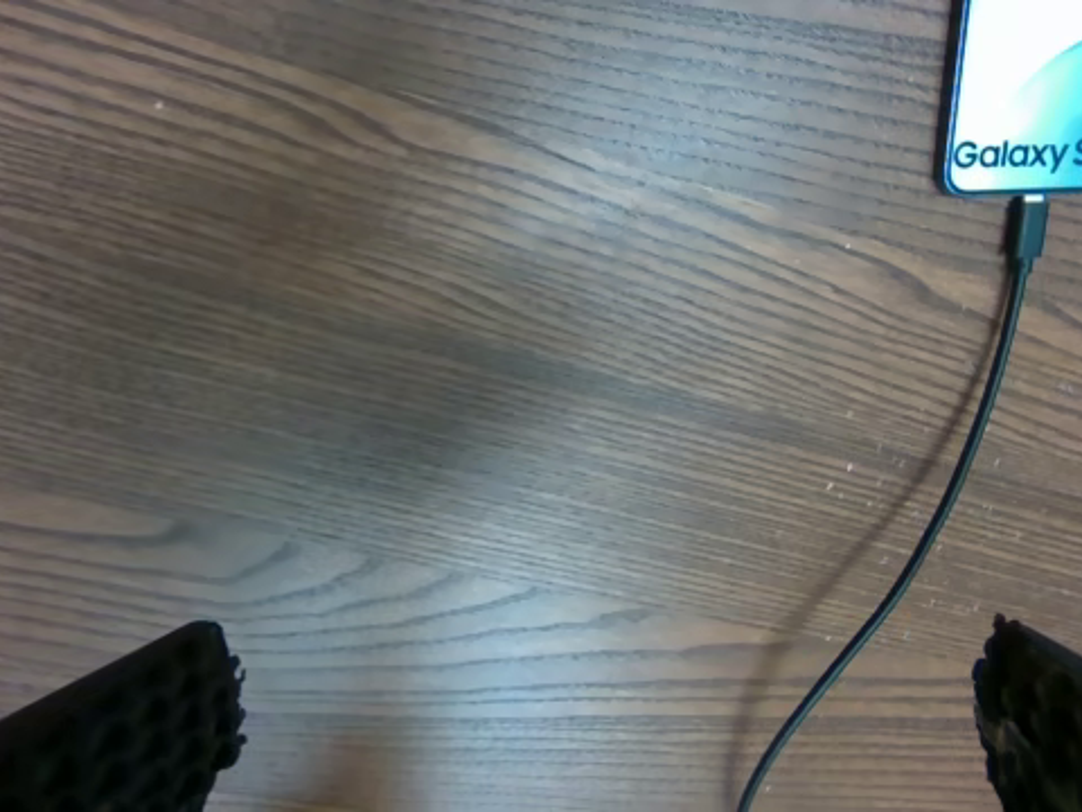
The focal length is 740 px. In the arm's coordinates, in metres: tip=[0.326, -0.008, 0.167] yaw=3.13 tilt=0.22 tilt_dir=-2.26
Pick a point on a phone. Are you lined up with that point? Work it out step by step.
Phone: at (1053, 68)
Going straight down, the gripper lands at: (517, 362)
Gap right in the picture ≈ 0.182 m
Gap up in the picture ≈ 0.102 m
Picture right, in the arm's axes = (cos(yaw), sin(yaw)) = (cos(3.13), sin(3.13)) = (-1.000, 0.012)
Picture up, in the arm's axes = (-sin(yaw), cos(yaw)) = (-0.012, -1.000)
Move = gap right · picture right + gap up · picture up = 0.182 · (-1.000, 0.012) + 0.102 · (-0.012, -1.000) = (-0.183, -0.100) m
Goal = tip + move = (0.326, -0.008) + (-0.183, -0.100) = (0.143, -0.108) m
Distance to move = √((-0.183)² + (-0.100)²) = 0.209 m
Lined up (within 0.02 m)? 0.209 ≥ 0.02, so no
